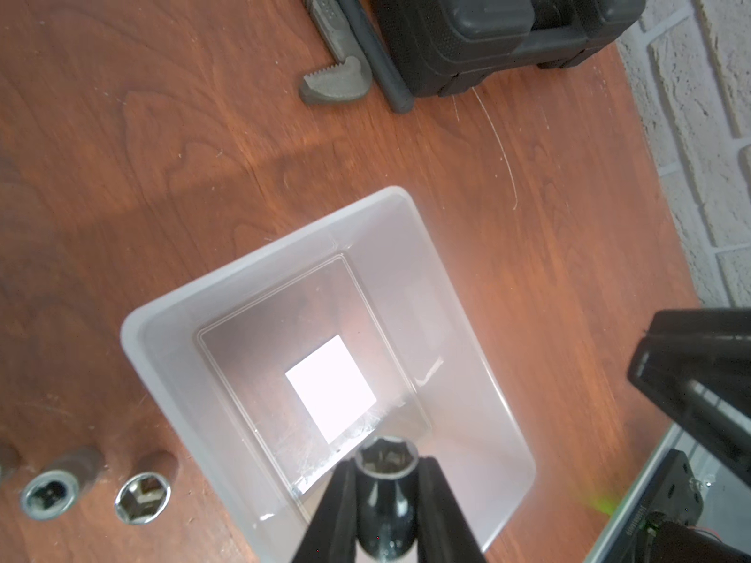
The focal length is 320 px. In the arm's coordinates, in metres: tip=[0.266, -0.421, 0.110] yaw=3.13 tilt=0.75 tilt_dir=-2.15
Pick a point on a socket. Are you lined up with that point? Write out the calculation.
Socket: at (386, 491)
Spot straight below the gripper: (389, 467)
Offset right in the picture ≈ -0.008 m
Offset up in the picture ≈ 0.001 m
Picture right, in the arm's axes = (cos(yaw), sin(yaw)) = (cos(3.13), sin(3.13)) = (-1.000, 0.012)
Picture up, in the arm's axes = (-sin(yaw), cos(yaw)) = (-0.012, -1.000)
Move = offset right × picture right + offset up × picture up = -0.008 × (-1.000, 0.012) + 0.001 × (-0.012, -1.000) = (0.008, -0.001) m
Target = tip + move = (0.266, -0.421) + (0.008, -0.001) = (0.274, -0.422) m
Length of the move = √(0.008² + (-0.001)²) = 0.008 m
Lined up (within 0.02 m)? 0.008 < 0.02, so yes
